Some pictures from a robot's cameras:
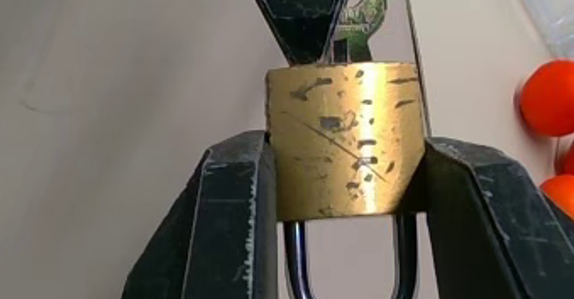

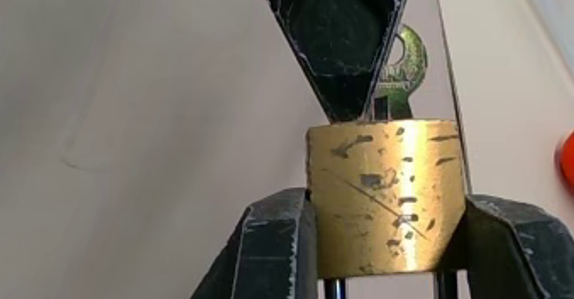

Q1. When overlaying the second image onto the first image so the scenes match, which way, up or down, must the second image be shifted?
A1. Up

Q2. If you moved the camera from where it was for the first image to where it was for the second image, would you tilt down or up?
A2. Up

